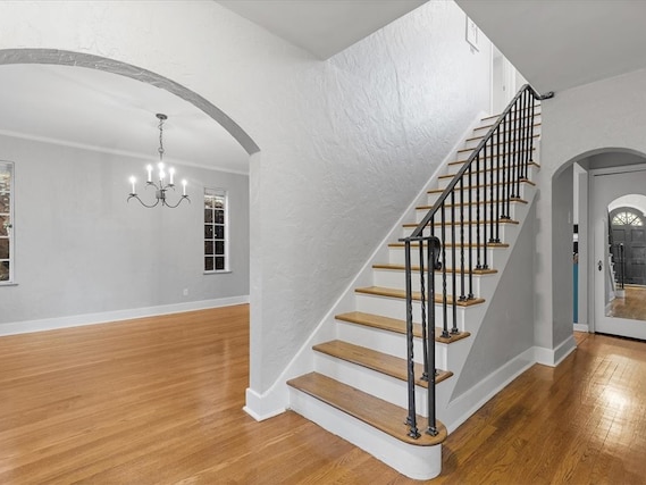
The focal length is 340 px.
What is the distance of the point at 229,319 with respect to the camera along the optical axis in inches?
209

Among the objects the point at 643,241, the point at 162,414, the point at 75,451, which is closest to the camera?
the point at 75,451

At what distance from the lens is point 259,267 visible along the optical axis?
7.42 ft

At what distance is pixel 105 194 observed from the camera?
520 centimetres

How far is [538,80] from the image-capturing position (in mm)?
3038

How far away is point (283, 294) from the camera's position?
2.37 m

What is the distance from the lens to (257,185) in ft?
7.38

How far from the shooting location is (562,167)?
318 cm

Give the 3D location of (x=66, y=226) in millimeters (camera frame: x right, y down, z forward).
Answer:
(-3561, -220, 4881)

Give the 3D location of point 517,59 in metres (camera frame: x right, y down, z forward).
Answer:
(1.56, -1.47, 2.73)

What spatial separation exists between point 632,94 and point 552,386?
8.12ft

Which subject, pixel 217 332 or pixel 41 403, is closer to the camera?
pixel 41 403

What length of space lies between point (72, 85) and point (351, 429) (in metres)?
3.67

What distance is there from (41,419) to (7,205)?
11.8ft

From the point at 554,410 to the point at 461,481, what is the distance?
3.59ft

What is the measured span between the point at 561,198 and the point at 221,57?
3334 mm

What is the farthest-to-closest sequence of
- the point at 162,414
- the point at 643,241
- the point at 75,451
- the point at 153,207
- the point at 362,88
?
the point at 153,207, the point at 643,241, the point at 362,88, the point at 162,414, the point at 75,451

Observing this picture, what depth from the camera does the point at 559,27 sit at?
2.28m

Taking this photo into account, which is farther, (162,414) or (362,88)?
(362,88)

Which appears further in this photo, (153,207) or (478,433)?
(153,207)

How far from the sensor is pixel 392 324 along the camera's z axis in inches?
96.0

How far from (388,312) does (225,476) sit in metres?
1.50

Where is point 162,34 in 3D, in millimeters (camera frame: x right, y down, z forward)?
(-820, -1065, 1789)
